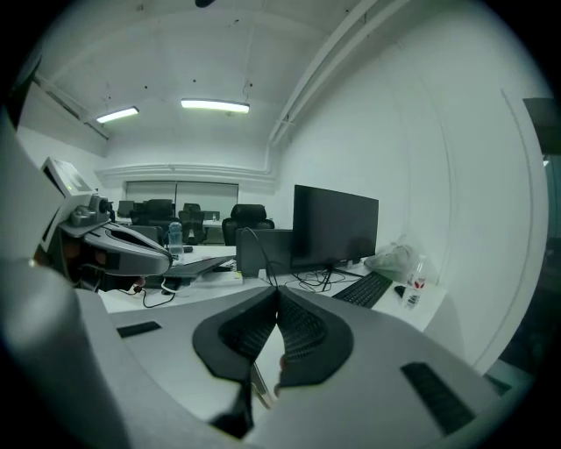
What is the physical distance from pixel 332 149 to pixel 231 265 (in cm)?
172.2

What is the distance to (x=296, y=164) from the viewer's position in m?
2.505

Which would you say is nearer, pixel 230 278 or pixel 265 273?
pixel 230 278

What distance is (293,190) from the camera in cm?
265.2

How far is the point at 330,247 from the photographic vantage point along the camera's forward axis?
24.57 inches

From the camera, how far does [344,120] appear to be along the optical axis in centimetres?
126.6

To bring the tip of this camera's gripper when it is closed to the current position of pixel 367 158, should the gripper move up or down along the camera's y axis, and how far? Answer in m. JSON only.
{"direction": "up", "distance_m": 0.650}

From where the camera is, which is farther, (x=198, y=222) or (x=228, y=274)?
(x=198, y=222)

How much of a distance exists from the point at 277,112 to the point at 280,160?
1220 millimetres

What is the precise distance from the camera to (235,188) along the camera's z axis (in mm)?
3680

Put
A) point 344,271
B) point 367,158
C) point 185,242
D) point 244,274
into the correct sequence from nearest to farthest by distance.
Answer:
point 244,274 → point 344,271 → point 367,158 → point 185,242

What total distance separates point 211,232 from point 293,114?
131.34 inches

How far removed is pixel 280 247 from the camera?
0.658 m

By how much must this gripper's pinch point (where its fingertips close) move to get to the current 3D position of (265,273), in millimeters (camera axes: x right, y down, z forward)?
(-77, 208, 537)

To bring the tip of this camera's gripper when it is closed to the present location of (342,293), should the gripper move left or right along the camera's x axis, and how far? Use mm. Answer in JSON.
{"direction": "right", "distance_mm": 265}

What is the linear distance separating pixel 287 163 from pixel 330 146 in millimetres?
1576

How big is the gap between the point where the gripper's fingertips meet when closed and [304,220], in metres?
0.476

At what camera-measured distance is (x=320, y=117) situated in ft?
5.685

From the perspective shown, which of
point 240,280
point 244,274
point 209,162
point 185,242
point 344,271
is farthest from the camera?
point 209,162

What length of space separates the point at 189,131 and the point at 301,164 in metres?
3.103

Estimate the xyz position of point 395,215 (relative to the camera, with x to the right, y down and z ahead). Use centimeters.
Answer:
(85.8, -5.0, 81.2)

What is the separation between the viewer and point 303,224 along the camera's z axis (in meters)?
0.566

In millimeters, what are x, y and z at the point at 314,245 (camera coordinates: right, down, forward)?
(150, 107, 591)

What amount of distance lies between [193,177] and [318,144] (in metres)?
3.292

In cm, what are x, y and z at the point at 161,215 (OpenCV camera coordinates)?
(-120.5, -6.7, 105.8)

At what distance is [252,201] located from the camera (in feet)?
12.416

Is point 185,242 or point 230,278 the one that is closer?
point 230,278
